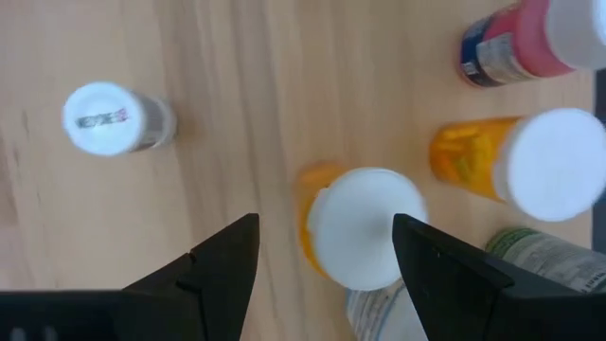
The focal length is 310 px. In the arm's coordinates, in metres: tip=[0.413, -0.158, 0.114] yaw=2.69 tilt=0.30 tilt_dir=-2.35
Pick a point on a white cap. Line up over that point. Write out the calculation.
White cap: pixel (356, 206)
Spot straight below the gripper: (330, 224)
Offset right in the picture ≈ 0.009 m
Offset up in the picture ≈ 0.007 m
Picture right, in the arm's axes = (cos(yaw), sin(yaw)) = (cos(2.69), sin(2.69)) = (-0.900, 0.436)
Picture up, in the arm's axes = (-sin(yaw), cos(yaw)) = (-0.436, -0.900)
Move = offset right × picture right + offset up × picture up = 0.009 × (-0.900, 0.436) + 0.007 × (-0.436, -0.900) = (-0.011, -0.002) m
Goal = tip + move = (0.413, -0.158) + (-0.011, -0.002) = (0.402, -0.160) m
Length of the move = √((-0.011)² + (-0.002)²) = 0.011 m
Lined up already (within 0.02 m)? 0.011 < 0.02, so yes
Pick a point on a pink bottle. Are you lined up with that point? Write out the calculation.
Pink bottle: pixel (540, 41)
Spot straight below the gripper: (330, 224)
Offset right in the picture ≈ 0.086 m
Offset up in the picture ≈ 0.070 m
Picture right, in the arm's axes = (cos(yaw), sin(yaw)) = (cos(2.69), sin(2.69)) = (-0.900, 0.436)
Picture up, in the arm's axes = (-sin(yaw), cos(yaw)) = (-0.436, -0.900)
Move = offset right × picture right + offset up × picture up = 0.086 × (-0.900, 0.436) + 0.070 × (-0.436, -0.900) = (-0.108, -0.026) m
Goal = tip + move = (0.413, -0.158) + (-0.108, -0.026) = (0.305, -0.184) m
Length of the move = √((-0.108)² + (-0.026)²) = 0.111 m
Lined up (within 0.02 m)? 0.111 ≥ 0.02, so no
